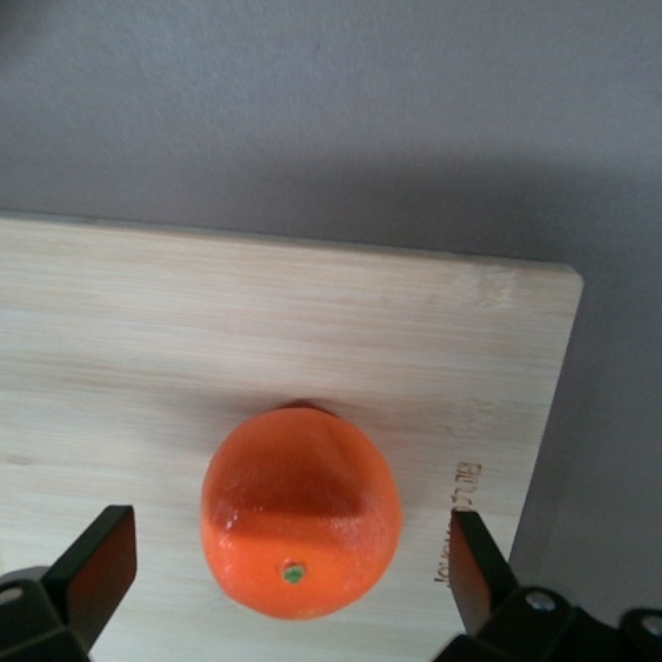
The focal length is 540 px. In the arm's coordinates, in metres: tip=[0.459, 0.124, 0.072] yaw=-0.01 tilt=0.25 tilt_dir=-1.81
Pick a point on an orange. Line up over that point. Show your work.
Orange: pixel (299, 499)
Where the gripper would land: (296, 519)
Offset right in the image ≈ 0.000 m
Offset up in the image ≈ 0.005 m
Image right, in the arm's axes = (cos(yaw), sin(yaw)) = (cos(-0.01), sin(-0.01)) = (1.000, -0.010)
Image up, in the arm's axes = (-sin(yaw), cos(yaw)) = (0.010, 1.000)
Move = offset right * image right + offset up * image up = 0.000 * (1.000, -0.010) + 0.005 * (0.010, 1.000) = (0.000, 0.005) m
Target = tip + move = (0.459, 0.124) + (0.000, 0.005) = (0.459, 0.129) m
Distance to move = sqrt(0.000^2 + 0.005^2) = 0.005 m
Lined up before moving (within 0.02 m)? 0.005 < 0.02, so yes
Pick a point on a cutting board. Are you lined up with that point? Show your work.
Cutting board: pixel (94, 355)
Where the gripper would land: (296, 519)
Offset right in the image ≈ -0.087 m
Offset up in the image ≈ 0.036 m
Image right, in the arm's axes = (cos(yaw), sin(yaw)) = (cos(-0.01), sin(-0.01)) = (1.000, -0.010)
Image up, in the arm's axes = (-sin(yaw), cos(yaw)) = (0.010, 1.000)
Move = offset right * image right + offset up * image up = -0.087 * (1.000, -0.010) + 0.036 * (0.010, 1.000) = (-0.087, 0.037) m
Target = tip + move = (0.459, 0.124) + (-0.087, 0.037) = (0.372, 0.161) m
Distance to move = sqrt((-0.087)^2 + 0.037^2) = 0.095 m
Lined up (within 0.02 m)? 0.095 >= 0.02, so no
